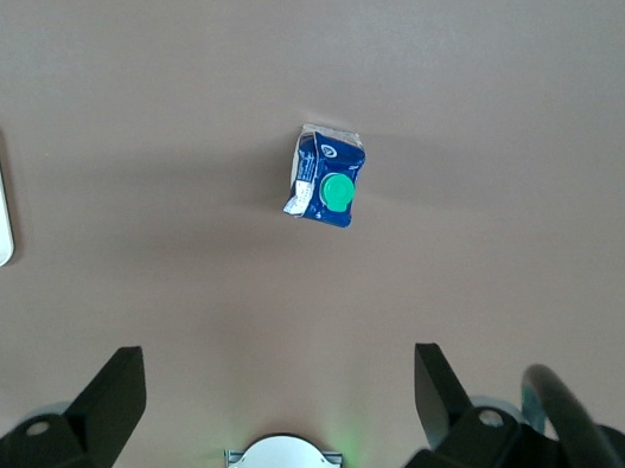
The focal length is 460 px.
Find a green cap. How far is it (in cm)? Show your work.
Position in the image: (337, 188)
Edges: (337, 173), (337, 211)
Apparent size = 211 - 173 = 38 px
Actual size ≈ 3.6 cm
Depth = focal length × actual size / apparent size = 460 × 3.6 / 38 = 43.6 cm
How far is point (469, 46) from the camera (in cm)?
59.3
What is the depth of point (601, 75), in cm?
59.6
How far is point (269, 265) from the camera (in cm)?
66.4
